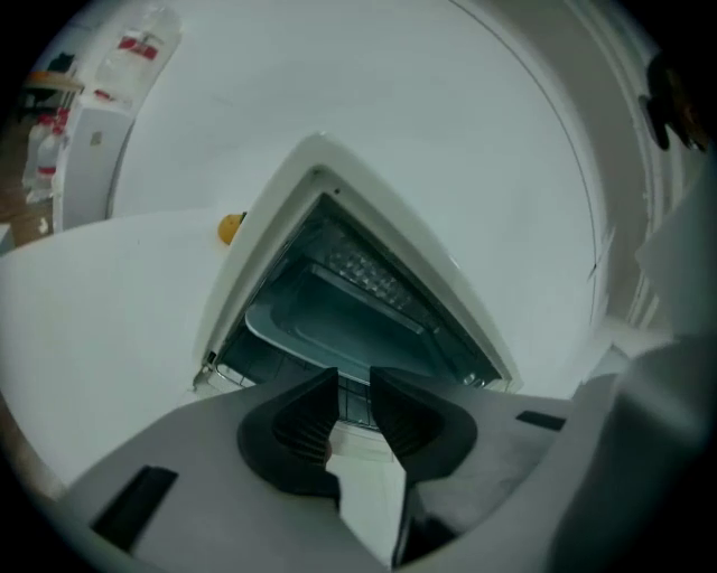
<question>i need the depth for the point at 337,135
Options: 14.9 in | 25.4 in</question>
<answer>14.9 in</answer>
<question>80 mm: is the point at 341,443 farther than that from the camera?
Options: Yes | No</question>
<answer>Yes</answer>
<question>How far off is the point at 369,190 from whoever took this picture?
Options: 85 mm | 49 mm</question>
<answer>85 mm</answer>
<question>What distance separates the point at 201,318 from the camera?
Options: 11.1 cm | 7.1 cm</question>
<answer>11.1 cm</answer>
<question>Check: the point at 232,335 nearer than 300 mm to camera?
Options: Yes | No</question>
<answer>Yes</answer>
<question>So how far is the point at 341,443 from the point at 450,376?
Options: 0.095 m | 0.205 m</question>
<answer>0.205 m</answer>
